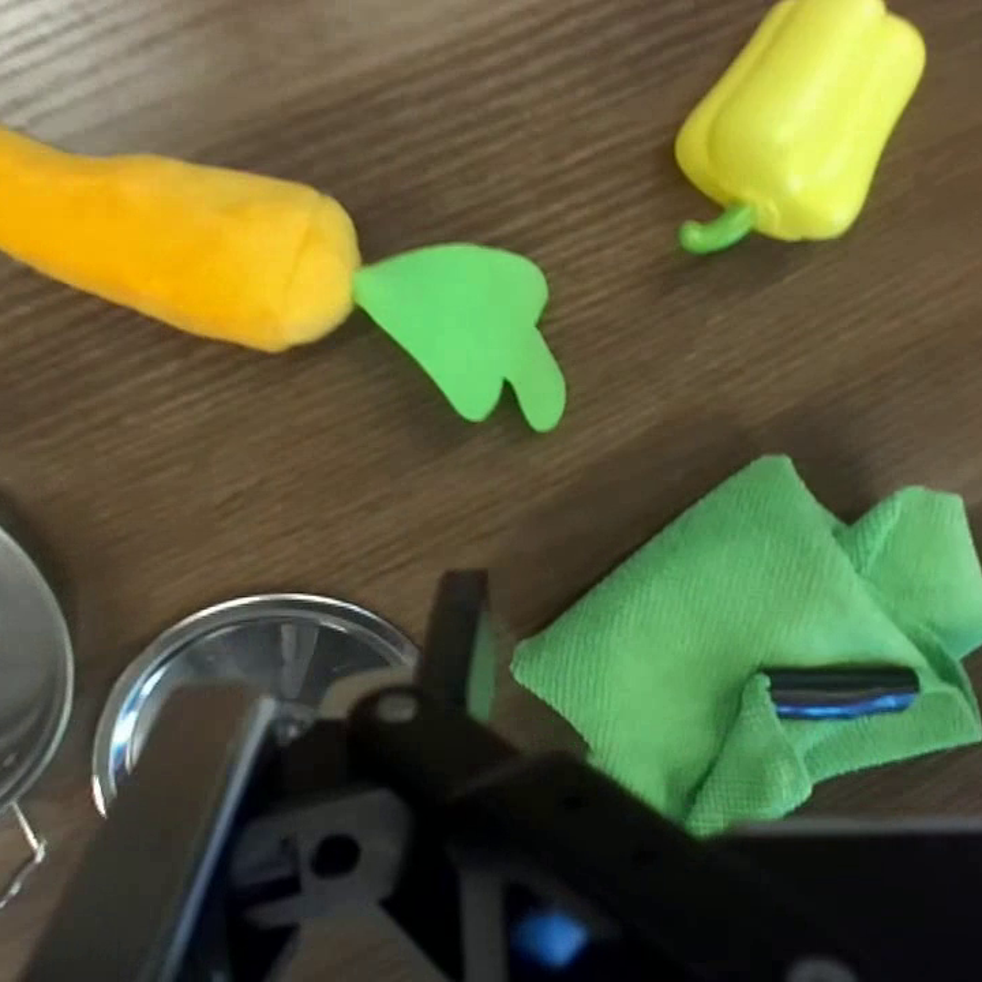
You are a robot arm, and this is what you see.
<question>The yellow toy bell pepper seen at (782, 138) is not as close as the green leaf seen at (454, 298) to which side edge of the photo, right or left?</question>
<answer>left</answer>
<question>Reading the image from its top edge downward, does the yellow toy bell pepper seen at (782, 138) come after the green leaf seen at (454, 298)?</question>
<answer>no</answer>
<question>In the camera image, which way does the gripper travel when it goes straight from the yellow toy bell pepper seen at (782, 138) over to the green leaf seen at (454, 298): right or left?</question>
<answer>left</answer>
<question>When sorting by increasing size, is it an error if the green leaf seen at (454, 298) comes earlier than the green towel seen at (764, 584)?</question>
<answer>no</answer>
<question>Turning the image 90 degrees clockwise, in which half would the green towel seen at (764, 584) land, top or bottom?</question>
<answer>bottom</answer>
